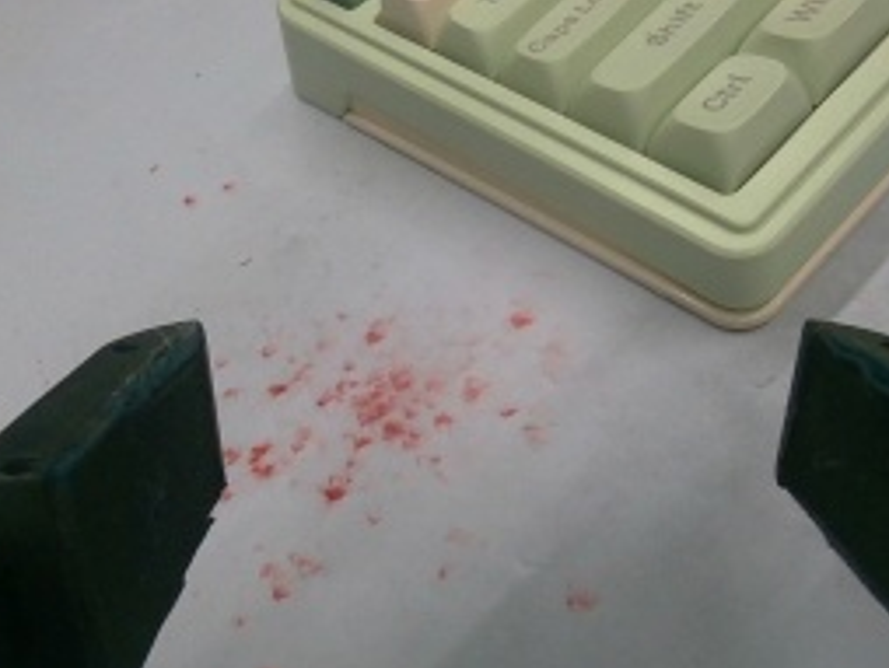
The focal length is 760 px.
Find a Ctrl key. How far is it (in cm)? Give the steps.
Location: (747, 106)
Endpoints: (683, 171), (785, 70)
Size in the image = √((785 - 683)² + (171 - 70)²) = 144 px
True size ≈ 2.2 cm
Distance from the camera = focal length · true size / size in the image = 760 · 2.2 / 144 = 11.6 cm
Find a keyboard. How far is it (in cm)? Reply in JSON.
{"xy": [691, 127], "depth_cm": 12.5}
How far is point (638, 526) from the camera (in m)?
0.126
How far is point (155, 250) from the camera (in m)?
0.202
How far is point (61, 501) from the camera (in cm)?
6.8
